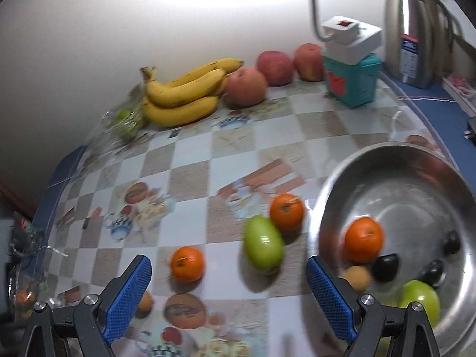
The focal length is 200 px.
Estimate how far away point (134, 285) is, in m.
0.087
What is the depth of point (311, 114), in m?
0.264
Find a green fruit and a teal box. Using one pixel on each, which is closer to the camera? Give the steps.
Green fruit: pixel (263, 242), depth ≈ 16.4 cm
Teal box: pixel (353, 83), depth ≈ 21.1 cm
Depths: 16.4 < 21.1
Closer: green fruit
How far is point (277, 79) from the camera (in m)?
0.314
